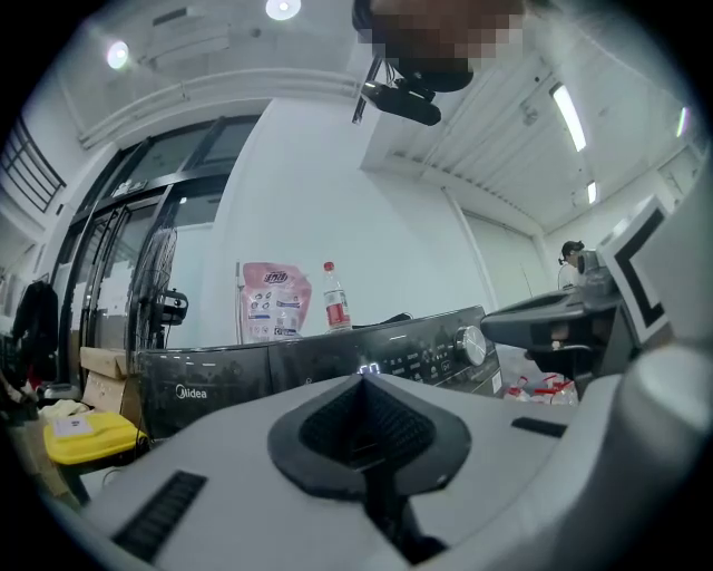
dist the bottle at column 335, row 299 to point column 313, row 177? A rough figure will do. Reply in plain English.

~126 cm

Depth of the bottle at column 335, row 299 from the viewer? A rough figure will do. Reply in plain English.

Looks like 46 cm.

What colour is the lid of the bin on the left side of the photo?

Yellow

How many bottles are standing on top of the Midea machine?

One bottle

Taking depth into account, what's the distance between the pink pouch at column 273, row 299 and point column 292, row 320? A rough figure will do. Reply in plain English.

It's about 8 cm.

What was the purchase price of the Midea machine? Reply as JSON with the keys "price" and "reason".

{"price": null, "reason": "The photo can't show what the machine cost."}

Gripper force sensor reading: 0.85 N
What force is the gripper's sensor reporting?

The gripper's force sensor is reporting 0.85 N.

